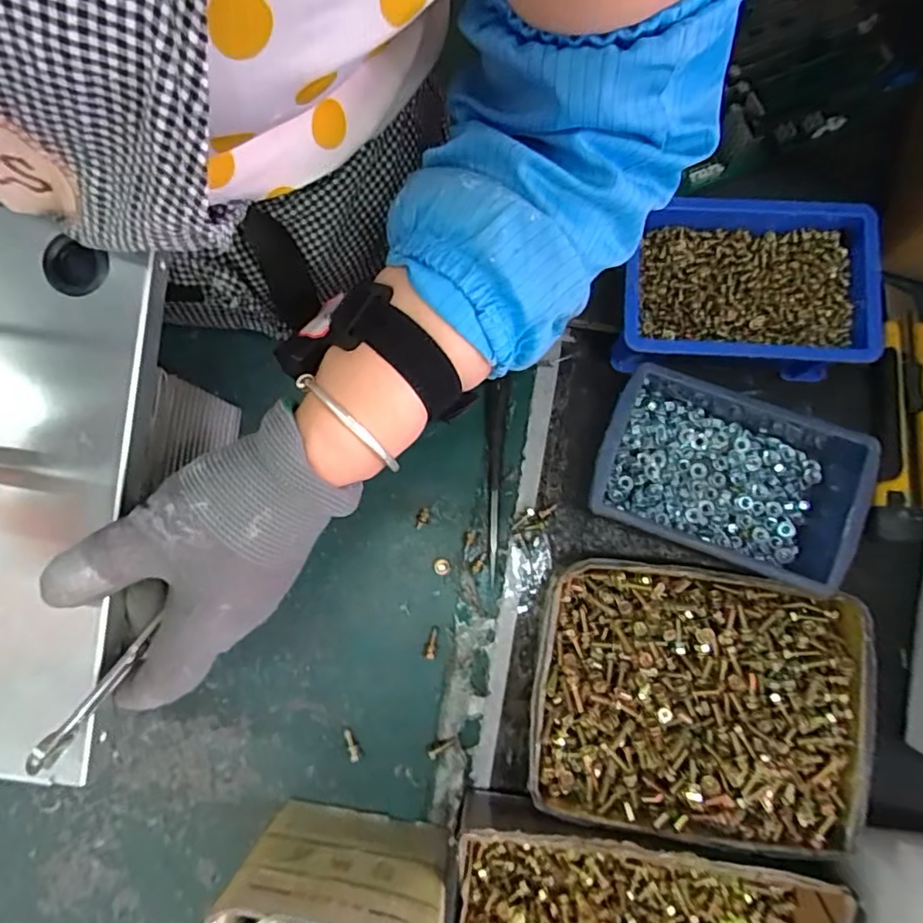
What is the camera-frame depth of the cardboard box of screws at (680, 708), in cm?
33.2
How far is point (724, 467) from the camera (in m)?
0.320
